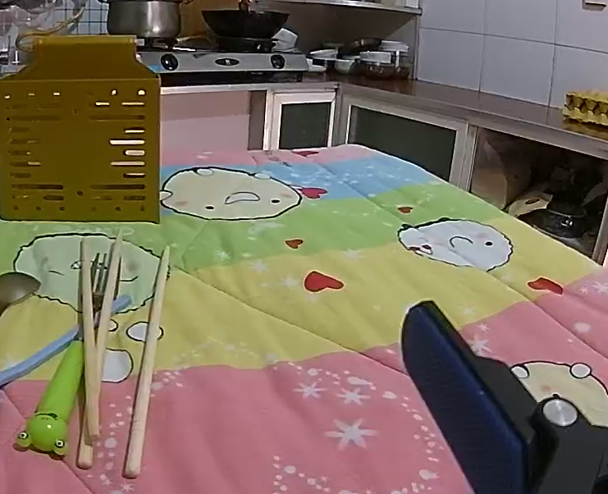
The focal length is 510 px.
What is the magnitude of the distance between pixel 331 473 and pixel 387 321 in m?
0.129

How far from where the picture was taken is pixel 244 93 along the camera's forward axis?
1.567 metres

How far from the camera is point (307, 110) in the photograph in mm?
1714

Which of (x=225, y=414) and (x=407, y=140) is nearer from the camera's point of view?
(x=225, y=414)

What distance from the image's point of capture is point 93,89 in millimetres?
381

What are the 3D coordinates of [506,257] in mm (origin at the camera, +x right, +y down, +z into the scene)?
(166, 14, 390)

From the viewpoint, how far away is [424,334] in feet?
0.345

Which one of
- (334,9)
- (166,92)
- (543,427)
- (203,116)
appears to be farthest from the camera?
(334,9)

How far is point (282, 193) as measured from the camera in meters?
0.512

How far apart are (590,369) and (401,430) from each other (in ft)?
0.422

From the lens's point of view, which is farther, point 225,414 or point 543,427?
point 225,414

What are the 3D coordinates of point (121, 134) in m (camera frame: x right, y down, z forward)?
(-0.155, -0.094, 0.404)

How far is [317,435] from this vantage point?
0.735 feet

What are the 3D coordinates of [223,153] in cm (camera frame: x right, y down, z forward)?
(-10.1, -11.7, 62.5)

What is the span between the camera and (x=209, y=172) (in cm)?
54.5

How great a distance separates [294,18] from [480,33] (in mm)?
861

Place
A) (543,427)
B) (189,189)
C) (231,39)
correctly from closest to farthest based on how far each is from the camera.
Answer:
(543,427) < (189,189) < (231,39)

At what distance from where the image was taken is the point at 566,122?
1369mm

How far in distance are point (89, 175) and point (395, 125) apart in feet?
4.478

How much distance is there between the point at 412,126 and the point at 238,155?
108.7 centimetres

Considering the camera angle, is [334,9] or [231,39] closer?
[231,39]

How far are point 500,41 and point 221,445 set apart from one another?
202.3 centimetres

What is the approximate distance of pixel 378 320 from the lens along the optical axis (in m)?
0.317
